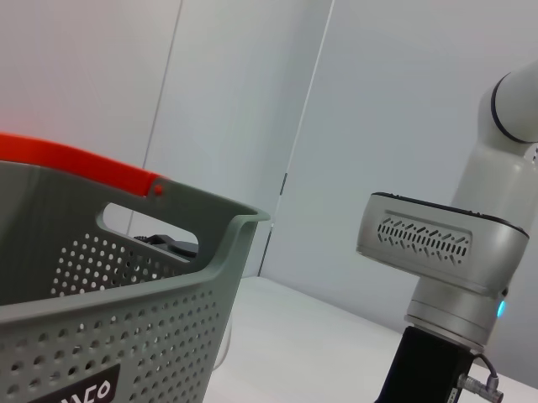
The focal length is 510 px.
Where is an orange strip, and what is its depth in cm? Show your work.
Pixel: (18, 149)
Edge pixels: (74, 174), (80, 150)
Apparent span = √((80 - 74)² + (174 - 150)²) = 25 px
Physical span ≈ 2.4 cm
Depth = focal length × physical span / apparent span = 510 × 2.4 / 25 = 49.0 cm
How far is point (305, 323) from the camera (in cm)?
78.7
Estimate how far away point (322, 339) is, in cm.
73.4
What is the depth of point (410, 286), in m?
0.886
